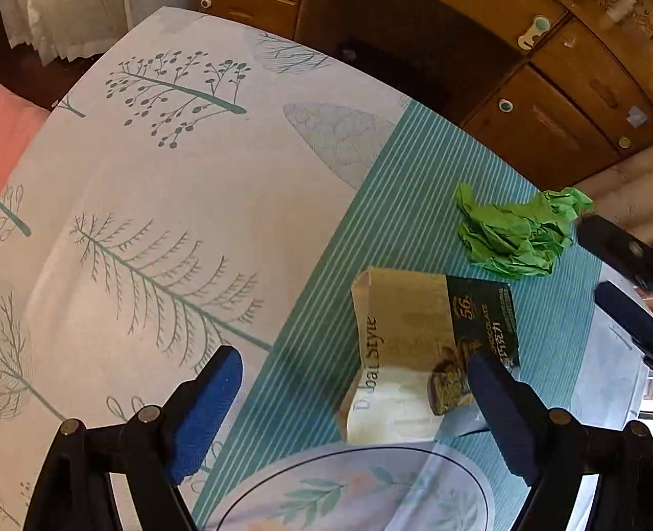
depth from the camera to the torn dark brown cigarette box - not visible
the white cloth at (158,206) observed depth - 6.3 in
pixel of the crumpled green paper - (515,235)
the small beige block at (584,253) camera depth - can't see any small beige block
